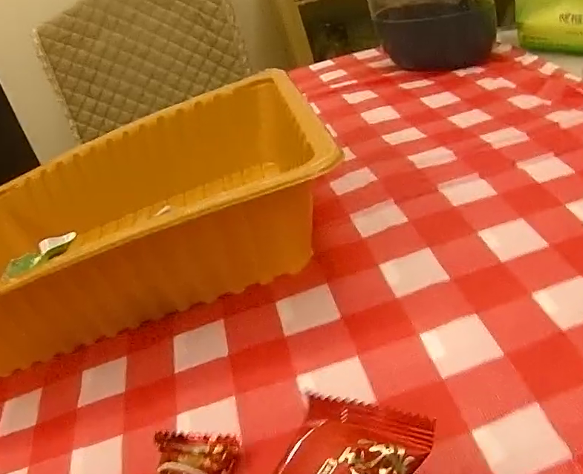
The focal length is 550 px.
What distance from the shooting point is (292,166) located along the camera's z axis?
35.5 cm

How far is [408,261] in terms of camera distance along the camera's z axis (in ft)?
0.90

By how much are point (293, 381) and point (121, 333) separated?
0.12 m

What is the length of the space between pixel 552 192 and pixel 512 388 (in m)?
0.15

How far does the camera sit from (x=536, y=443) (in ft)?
0.55

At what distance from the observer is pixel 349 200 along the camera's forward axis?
1.117ft

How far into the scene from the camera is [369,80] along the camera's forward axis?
54.9 cm

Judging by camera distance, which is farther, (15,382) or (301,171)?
(15,382)

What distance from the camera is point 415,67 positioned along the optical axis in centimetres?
53.6

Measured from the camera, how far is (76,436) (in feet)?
0.77

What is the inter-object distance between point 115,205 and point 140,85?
834mm

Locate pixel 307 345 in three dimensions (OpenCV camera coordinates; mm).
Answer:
(7, 48, 244)

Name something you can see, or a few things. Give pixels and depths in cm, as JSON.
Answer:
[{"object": "small red-and-white candy", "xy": [212, 470], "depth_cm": 18.6}]

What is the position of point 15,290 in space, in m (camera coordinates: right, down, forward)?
(-0.136, 0.021, 0.250)

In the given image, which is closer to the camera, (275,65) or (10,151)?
(275,65)

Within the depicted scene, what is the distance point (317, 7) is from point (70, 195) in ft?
3.03

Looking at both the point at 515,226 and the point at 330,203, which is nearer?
the point at 515,226

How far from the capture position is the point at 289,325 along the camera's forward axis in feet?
0.85
